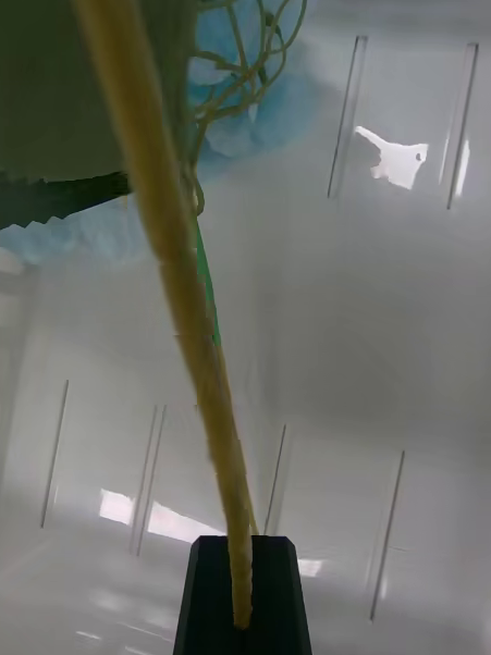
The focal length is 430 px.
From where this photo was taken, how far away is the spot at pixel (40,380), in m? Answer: ~0.21 m.
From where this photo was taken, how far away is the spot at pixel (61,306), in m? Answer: ~0.21 m.
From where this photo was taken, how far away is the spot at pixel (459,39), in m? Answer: ~0.18 m.
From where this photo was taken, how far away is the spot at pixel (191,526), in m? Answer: ~0.19 m.
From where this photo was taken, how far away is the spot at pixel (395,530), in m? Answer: ~0.18 m.
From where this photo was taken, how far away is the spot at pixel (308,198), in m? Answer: ~0.19 m.
